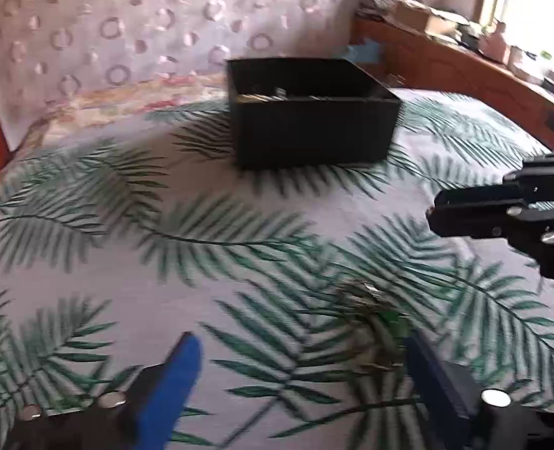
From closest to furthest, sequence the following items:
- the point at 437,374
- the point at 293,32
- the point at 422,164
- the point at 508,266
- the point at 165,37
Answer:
the point at 437,374 → the point at 508,266 → the point at 422,164 → the point at 165,37 → the point at 293,32

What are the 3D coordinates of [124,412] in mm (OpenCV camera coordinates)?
(-41, 47, 65)

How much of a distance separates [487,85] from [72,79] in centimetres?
232.3

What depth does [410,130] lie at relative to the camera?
0.31 metres

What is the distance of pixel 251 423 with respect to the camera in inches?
4.47

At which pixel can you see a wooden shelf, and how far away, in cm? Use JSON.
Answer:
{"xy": [459, 54], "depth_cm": 123.6}

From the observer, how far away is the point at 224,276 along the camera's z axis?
170 millimetres

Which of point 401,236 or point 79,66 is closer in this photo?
point 401,236

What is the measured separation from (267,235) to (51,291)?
0.14 metres

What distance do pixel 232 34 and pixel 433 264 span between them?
2.10 meters

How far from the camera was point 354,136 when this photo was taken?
0.23 meters

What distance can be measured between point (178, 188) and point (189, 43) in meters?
1.96

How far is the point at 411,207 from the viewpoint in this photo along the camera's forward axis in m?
0.22

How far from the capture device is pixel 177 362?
0.09 m

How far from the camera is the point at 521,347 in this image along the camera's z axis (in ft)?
0.43

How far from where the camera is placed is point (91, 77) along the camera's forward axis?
1612 millimetres

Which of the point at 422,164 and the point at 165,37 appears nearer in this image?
the point at 422,164

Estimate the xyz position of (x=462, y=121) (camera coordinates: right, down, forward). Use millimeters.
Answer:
(240, -143, 353)
